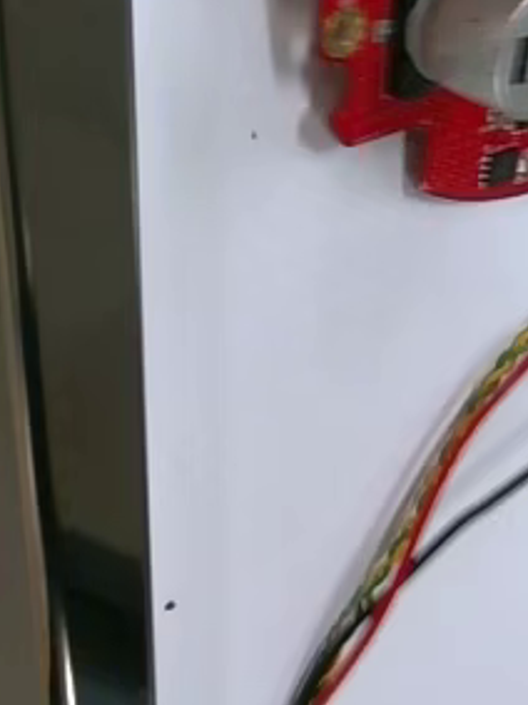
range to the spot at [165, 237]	11.9 centimetres
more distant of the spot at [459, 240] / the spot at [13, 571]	the spot at [459, 240]
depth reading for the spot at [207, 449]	13.6 centimetres
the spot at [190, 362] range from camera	12.9 centimetres
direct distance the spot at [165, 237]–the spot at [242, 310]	1.7 centimetres
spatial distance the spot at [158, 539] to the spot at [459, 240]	6.2 centimetres
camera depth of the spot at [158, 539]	13.7 centimetres
